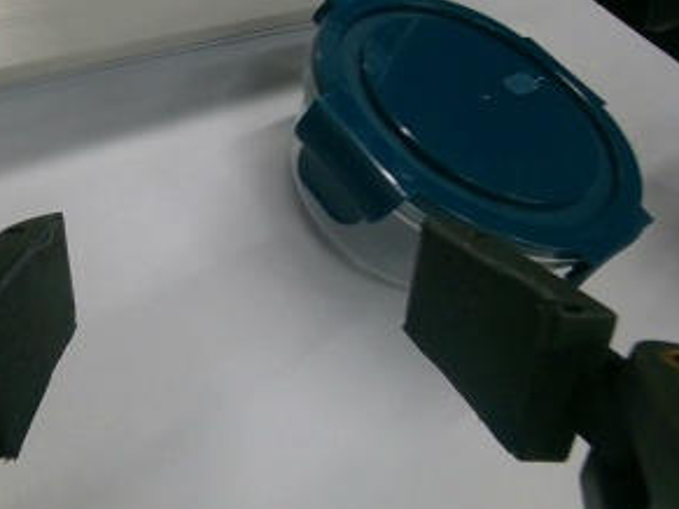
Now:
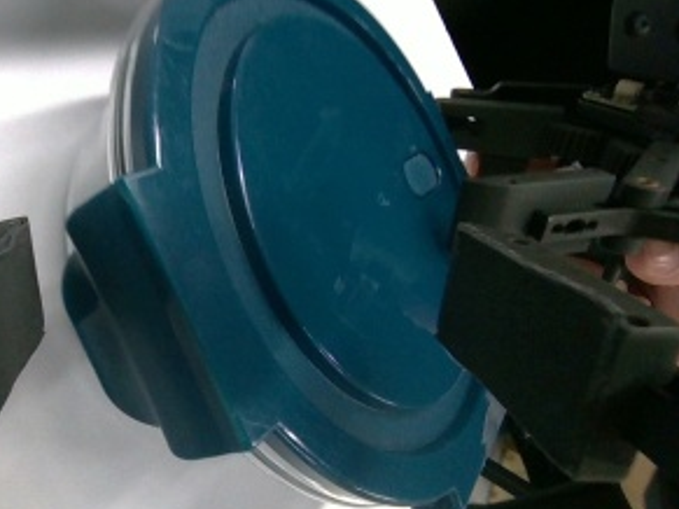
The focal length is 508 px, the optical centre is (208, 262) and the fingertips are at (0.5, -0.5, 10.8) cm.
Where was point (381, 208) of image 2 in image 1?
[484, 100]
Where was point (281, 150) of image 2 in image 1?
[402, 79]
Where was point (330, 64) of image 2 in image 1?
[431, 35]
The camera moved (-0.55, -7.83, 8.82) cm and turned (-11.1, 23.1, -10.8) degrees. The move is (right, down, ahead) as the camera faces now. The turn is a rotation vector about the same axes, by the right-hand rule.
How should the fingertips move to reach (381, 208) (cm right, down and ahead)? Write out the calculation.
In image 1: (484, 100)
Lens distortion: small
With the camera's turn undone = (484, 100) rotated by (11.1, -23.1, 10.8) degrees = (298, 48)
Shift in y = 48 - 208 = -160 px
Pixels from centre = 48 - 262 = -214 px
Depth = (focal length * move down - pixels from centre * move ahead) / shift = (508 * (-7.83) - (-214) * 8.82) / (-160) = (-3977.64 - (-1887.48)) / (-160) = -2090.16 / (-160) = 13.1 cm
Right of the camera = (x - centre x) * depth / focal length = (381 - 208) * 13.1 / 508 = 4.5 cm
Down from the camera = (y - centre y) * depth / focal length = (208 - 262) * 13.1 / 508 = -1.4 cm
Offset = (right, down, depth) - fingertips = (4.5, -1.4, 13.1) - (0.5, -0.5, 10.8) = (4.0, -0.9, 2.3) cm
Is that point where the fingertips would close? no
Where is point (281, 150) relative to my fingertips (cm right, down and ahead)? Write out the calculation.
In image 1: (402, 79)
Lens distortion: small
With the camera's turn undone = (402, 79) rotated by (11.1, -23.1, 10.8) degrees = (235, 1)
Shift in y = 1 - 150 = -149 px
Pixels from centre = 1 - 262 = -261 px
Depth = (focal length * move down - pixels from centre * move ahead) / shift = (508 * (-7.83) - (-261) * 8.82) / (-149) = (-3977.64 - (-2302.02)) / (-149) = -1675.62 / (-149) = 11.2 cm
Right of the camera = (x - centre x) * depth / focal length = (281 - 208) * 11.2 / 508 = 1.6 cm
Down from the camera = (y - centre y) * depth / focal length = (150 - 262) * 11.2 / 508 = -2.5 cm
Offset = (right, down, depth) - fingertips = (1.6, -2.5, 11.2) - (0.5, -0.5, 10.8) = (1.1, -2.0, 0.4) cm
Is that point where the fingertips would close? maybe
